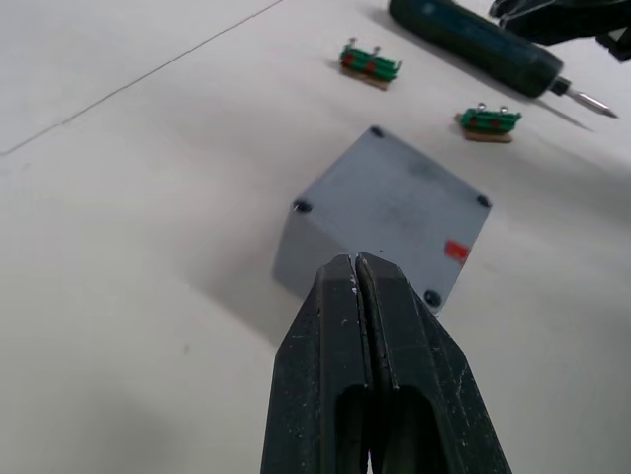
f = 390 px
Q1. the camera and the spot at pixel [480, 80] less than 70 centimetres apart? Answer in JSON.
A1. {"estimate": true}

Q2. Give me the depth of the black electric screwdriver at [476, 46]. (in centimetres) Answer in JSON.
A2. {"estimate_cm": 36.7}

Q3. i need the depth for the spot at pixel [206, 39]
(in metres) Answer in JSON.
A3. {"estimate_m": 0.308}

